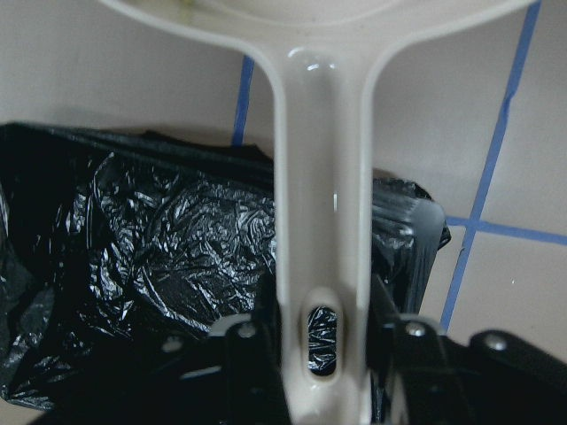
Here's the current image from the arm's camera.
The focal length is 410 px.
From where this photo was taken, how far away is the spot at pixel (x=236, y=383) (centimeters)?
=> 8.9
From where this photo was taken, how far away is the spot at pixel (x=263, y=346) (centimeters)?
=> 10.2
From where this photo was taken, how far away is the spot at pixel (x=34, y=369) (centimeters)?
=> 38.0
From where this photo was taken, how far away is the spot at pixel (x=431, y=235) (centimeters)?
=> 32.1
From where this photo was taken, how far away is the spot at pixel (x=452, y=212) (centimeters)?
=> 38.9
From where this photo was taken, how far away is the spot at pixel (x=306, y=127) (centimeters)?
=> 15.3
